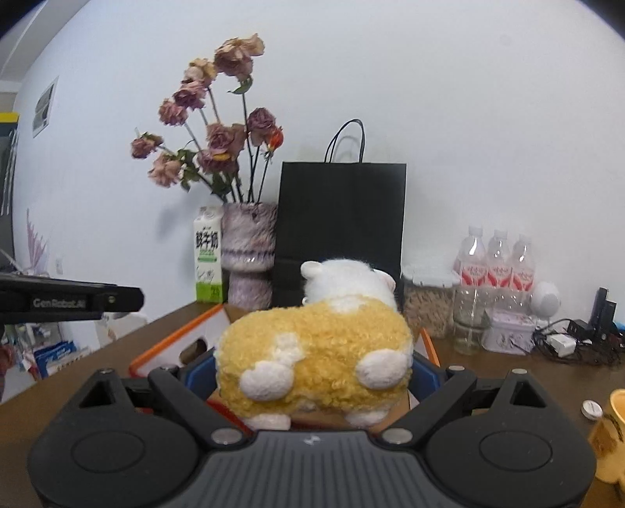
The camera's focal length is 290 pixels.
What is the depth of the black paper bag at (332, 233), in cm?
57.1
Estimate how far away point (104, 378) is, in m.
0.072
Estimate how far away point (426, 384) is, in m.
0.104
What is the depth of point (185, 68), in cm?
67.1
